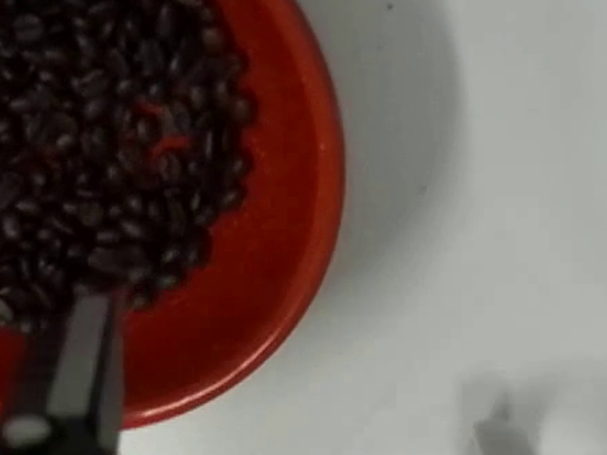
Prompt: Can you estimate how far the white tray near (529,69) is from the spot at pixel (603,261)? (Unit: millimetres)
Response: 66 mm

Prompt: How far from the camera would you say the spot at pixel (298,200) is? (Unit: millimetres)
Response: 273 mm

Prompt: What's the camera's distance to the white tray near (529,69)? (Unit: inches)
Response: 11.9 in

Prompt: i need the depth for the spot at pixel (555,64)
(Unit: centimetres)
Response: 30.0 cm

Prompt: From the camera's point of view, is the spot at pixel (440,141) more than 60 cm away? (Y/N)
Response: N

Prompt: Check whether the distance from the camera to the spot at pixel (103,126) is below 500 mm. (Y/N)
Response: Y

